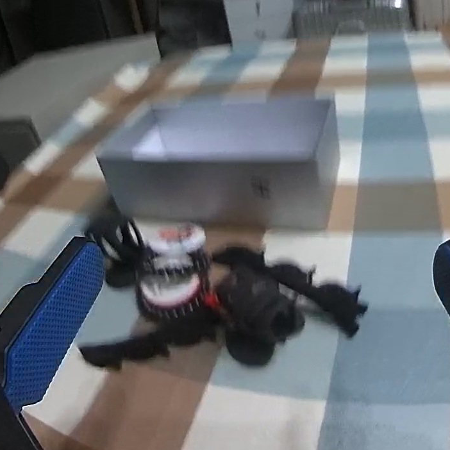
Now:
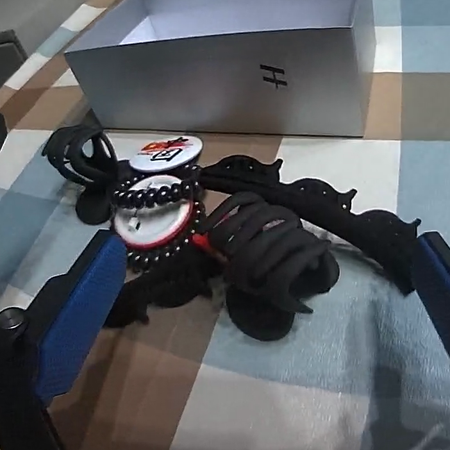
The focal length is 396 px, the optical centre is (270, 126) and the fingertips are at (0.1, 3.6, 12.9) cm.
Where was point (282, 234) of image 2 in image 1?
[265, 290]
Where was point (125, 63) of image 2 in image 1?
[142, 169]
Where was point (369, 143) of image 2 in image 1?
[329, 236]
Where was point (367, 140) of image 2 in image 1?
[328, 233]
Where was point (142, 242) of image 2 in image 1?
[164, 304]
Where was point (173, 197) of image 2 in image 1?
[186, 272]
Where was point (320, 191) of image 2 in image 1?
[292, 270]
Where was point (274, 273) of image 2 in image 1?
[261, 315]
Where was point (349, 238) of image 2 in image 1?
[312, 297]
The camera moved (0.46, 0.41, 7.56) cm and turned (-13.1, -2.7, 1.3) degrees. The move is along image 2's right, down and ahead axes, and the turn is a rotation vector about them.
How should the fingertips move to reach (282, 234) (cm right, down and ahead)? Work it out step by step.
Match in image 1: (265, 290)
Lens distortion: too large to triangulate
Depth by eye ≈ 12.3 cm
Right of the camera = (x - centre x) · depth / focal length = (282 - 270) · 12.3 / 396 = 0.4 cm
Down from the camera = (y - centre y) · depth / focal length = (234 - 126) · 12.3 / 396 = 3.4 cm
Offset = (right, down, depth) - fingertips = (0.4, 3.4, 12.3) - (0.1, 3.6, 12.9) = (0.3, -0.2, -0.6) cm
Is that point where the fingertips would close? yes
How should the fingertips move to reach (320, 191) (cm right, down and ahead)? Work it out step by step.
Match in image 1: (292, 270)
Lens distortion: too large to triangulate
Depth by eye ≈ 14.5 cm
Right of the camera = (x - centre x) · depth / focal length = (320 - 270) · 14.5 / 396 = 1.8 cm
Down from the camera = (y - centre y) · depth / focal length = (191 - 126) · 14.5 / 396 = 2.4 cm
Offset = (right, down, depth) - fingertips = (1.8, 2.4, 14.5) - (0.1, 3.6, 12.9) = (1.7, -1.2, 1.6) cm
Is that point where the fingertips would close? no
